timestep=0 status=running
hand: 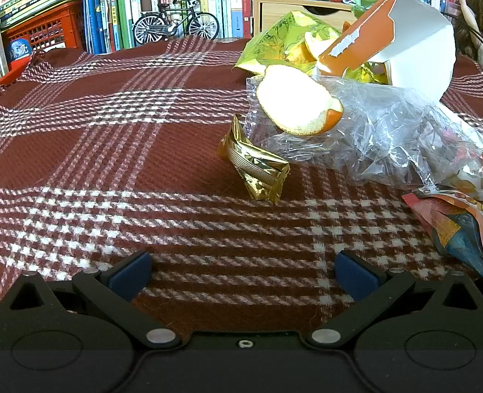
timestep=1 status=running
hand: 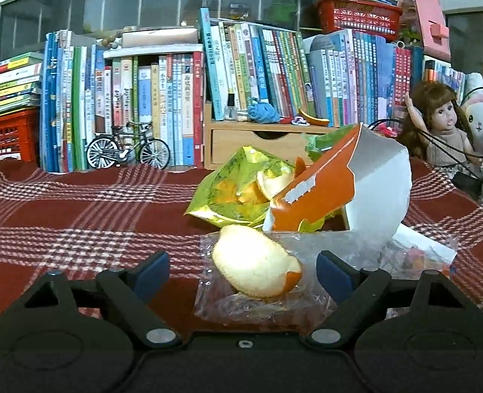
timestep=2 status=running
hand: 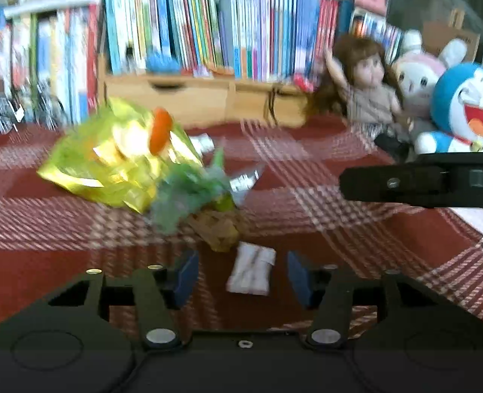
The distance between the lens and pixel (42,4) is 31.7 cm.
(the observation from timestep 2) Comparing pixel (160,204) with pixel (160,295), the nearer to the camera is pixel (160,295).
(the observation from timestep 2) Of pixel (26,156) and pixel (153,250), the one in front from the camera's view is pixel (153,250).
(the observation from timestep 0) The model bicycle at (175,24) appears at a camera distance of 47.0 cm.
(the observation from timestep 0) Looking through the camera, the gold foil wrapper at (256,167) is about 16.9 cm away.
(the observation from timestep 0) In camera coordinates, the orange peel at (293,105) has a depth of 16.7 cm.
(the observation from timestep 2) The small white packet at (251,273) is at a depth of 18.7 cm.
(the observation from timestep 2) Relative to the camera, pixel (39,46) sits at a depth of 37.5 cm.
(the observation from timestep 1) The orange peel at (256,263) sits 16.6 cm from the camera.
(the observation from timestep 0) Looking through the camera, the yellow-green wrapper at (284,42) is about 27.2 cm away.
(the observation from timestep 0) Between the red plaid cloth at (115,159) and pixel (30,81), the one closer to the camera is the red plaid cloth at (115,159).
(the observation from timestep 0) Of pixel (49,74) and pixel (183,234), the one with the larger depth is pixel (49,74).
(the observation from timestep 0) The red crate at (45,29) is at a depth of 41.0 cm.
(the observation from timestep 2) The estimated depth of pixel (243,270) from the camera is 18.7 cm.
